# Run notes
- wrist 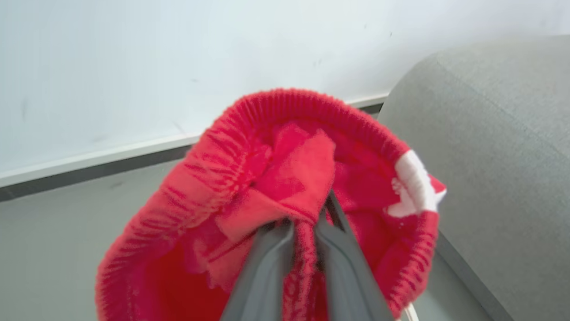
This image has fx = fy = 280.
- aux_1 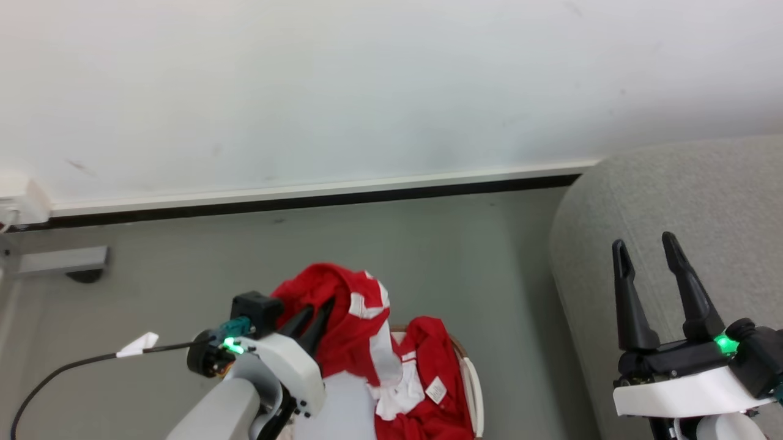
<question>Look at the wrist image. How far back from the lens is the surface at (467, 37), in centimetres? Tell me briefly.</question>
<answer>I'd estimate 82 centimetres.</answer>
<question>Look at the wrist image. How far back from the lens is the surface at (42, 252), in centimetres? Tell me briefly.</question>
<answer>Roughly 51 centimetres from the viewpoint.</answer>
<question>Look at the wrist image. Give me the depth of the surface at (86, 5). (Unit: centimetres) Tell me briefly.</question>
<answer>Roughly 41 centimetres from the viewpoint.</answer>
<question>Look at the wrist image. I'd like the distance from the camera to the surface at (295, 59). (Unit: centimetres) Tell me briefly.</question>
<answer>Around 63 centimetres.</answer>
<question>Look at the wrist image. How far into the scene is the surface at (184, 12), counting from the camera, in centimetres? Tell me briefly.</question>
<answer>Close to 47 centimetres.</answer>
